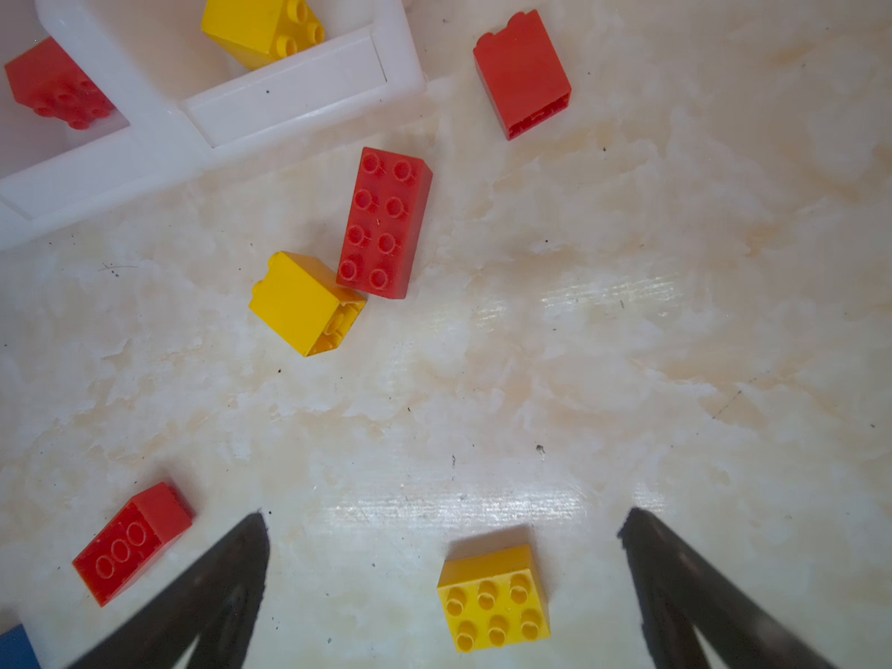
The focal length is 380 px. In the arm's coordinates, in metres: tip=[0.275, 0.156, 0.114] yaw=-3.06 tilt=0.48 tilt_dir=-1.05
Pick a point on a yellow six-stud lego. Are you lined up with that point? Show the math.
Yellow six-stud lego: pixel (260, 29)
Spot straight below the gripper: (484, 415)
Error right in the picture ~ -0.097 m
Error up in the picture ~ 0.172 m
Picture right, in the arm's axes = (cos(yaw), sin(yaw)) = (cos(-3.06), sin(-3.06)) = (-0.997, -0.082)
Picture up, in the arm's axes = (-sin(yaw), cos(yaw)) = (0.082, -0.997)
Move = error right * picture right + error up * picture up = -0.097 * (-0.997, -0.082) + 0.172 * (0.082, -0.997) = (0.111, -0.164) m
New position = tip + move = (0.275, 0.156) + (0.111, -0.164) = (0.386, -0.008) m
Length of the move = sqrt(0.111**2 + (-0.164)**2) = 0.198 m
Lined up (within 0.02 m)? 0.198 >= 0.02, so no
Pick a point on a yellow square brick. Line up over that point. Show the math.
Yellow square brick: pixel (491, 593)
Spot straight below the gripper: (484, 415)
Error right in the picture ~ 0.005 m
Error up in the picture ~ -0.074 m
Picture right, in the arm's axes = (cos(yaw), sin(yaw)) = (cos(-3.06), sin(-3.06)) = (-0.997, -0.082)
Picture up, in the arm's axes = (-sin(yaw), cos(yaw)) = (0.082, -0.997)
Move = error right * picture right + error up * picture up = 0.005 * (-0.997, -0.082) + (-0.074) * (0.082, -0.997) = (-0.011, 0.073) m
New position = tip + move = (0.275, 0.156) + (-0.011, 0.073) = (0.264, 0.229) m
Length of the move = sqrt((-0.011)**2 + 0.073**2) = 0.074 m
Lined up before moving (within 0.02 m)? 0.074 >= 0.02, so no
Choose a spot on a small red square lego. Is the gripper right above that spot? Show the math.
Small red square lego: pixel (520, 71)
Spot straight below the gripper: (484, 415)
Error right in the picture ~ 0.019 m
Error up in the picture ~ 0.153 m
Picture right, in the arm's axes = (cos(yaw), sin(yaw)) = (cos(-3.06), sin(-3.06)) = (-0.997, -0.082)
Picture up, in the arm's axes = (-sin(yaw), cos(yaw)) = (0.082, -0.997)
Move = error right * picture right + error up * picture up = 0.019 * (-0.997, -0.082) + 0.153 * (0.082, -0.997) = (-0.006, -0.154) m
New position = tip + move = (0.275, 0.156) + (-0.006, -0.154) = (0.269, 0.002) m
Length of the move = sqrt((-0.006)**2 + (-0.154)**2) = 0.154 m
Lined up (within 0.02 m)? 0.154 >= 0.02, so no
